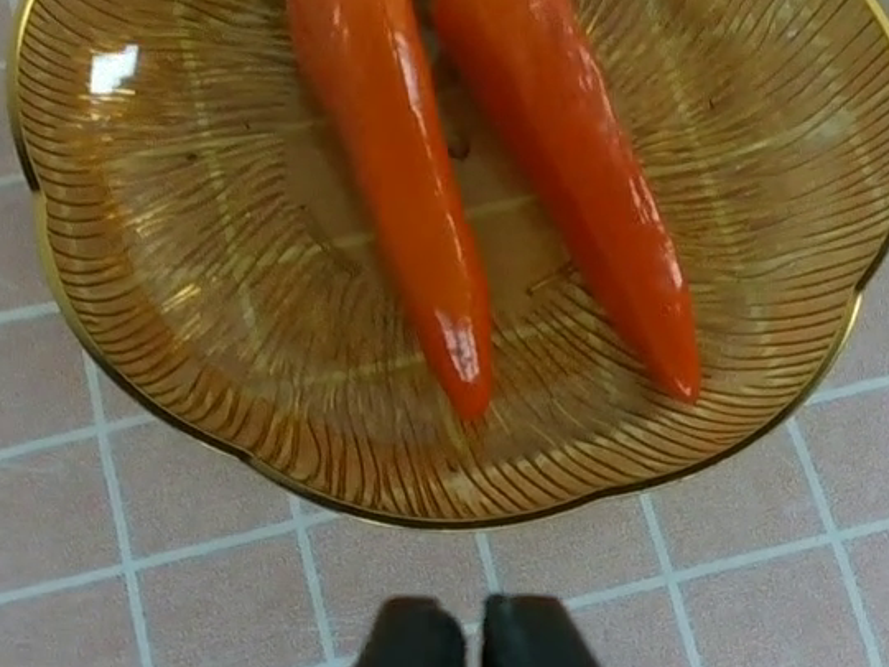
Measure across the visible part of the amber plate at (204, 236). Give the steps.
True span ≈ 24.1 cm
Opposite edges: (37, 213), (887, 24)
Apparent span = √((887 − 37)² + (213 − 24)²) = 871 px
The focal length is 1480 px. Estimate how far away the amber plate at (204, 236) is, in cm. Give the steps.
Depth = focal length × true span ÷ apparent span = 1480 × 24.1 ÷ 871 = 41.0 cm
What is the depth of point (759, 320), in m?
0.418
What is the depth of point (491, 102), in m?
0.423
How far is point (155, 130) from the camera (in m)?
0.439
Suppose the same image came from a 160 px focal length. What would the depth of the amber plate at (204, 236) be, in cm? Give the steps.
Depth = focal length × true span ÷ apparent span = 160 × 24.1 ÷ 871 = 4.4 cm
